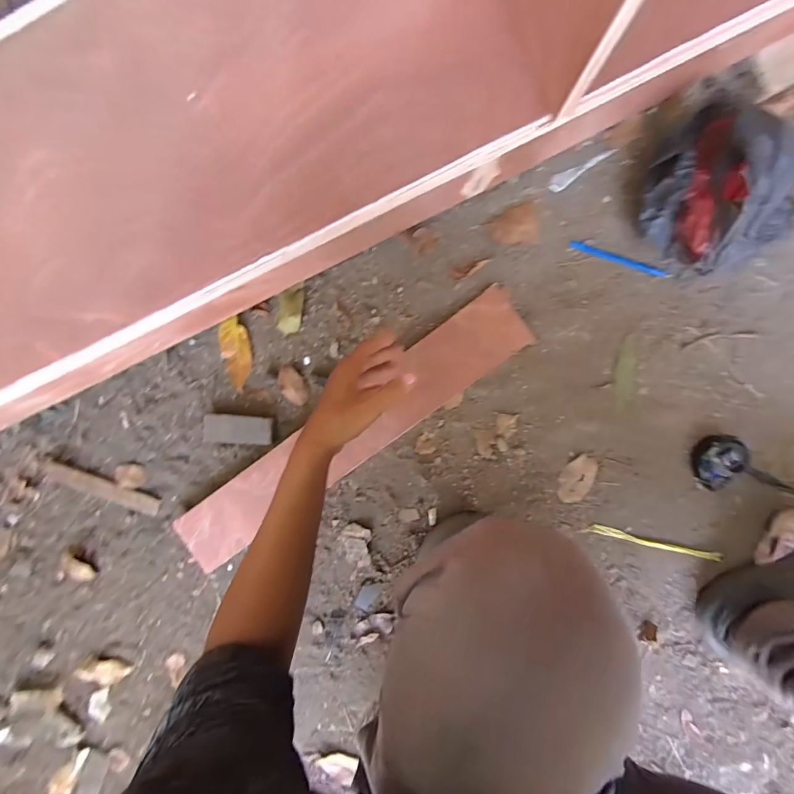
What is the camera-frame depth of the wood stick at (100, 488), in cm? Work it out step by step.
Edges: (40, 466), (159, 509)
Real span parallel to the image plane ≈ 20.3 cm
Span in pixels = √((159 - 40)² + (509 - 466)²) = 127 px
Focal length ≈ 410 px
Depth = focal length · real span / span in pixels = 410 · 20.3 / 127 = 65.5 cm
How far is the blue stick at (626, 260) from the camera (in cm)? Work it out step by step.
Edges: (570, 244), (669, 277)
Real span parallel to the image plane ≈ 14.7 cm
Span in pixels = √((669 - 570)² + (277 - 244)²) = 104 px
Depth = focal length · real span / span in pixels = 410 · 14.7 / 104 = 58.0 cm
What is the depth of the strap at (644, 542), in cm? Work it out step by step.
Edges: (588, 527), (722, 559)
Real span parallel to the image plane ≈ 19.8 cm
Span in pixels = √((722 - 588)² + (559 - 527)²) = 138 px
Depth = focal length · real span / span in pixels = 410 · 19.8 / 138 = 58.8 cm
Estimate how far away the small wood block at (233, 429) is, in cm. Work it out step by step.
Edges: (202, 427), (272, 432)
Real span parallel to the image plane ≈ 10.7 cm
Span in pixels = √((272 - 202)² + (432 - 427)²) = 70 px
Depth = focal length · real span / span in pixels = 410 · 10.7 / 70 = 62.7 cm
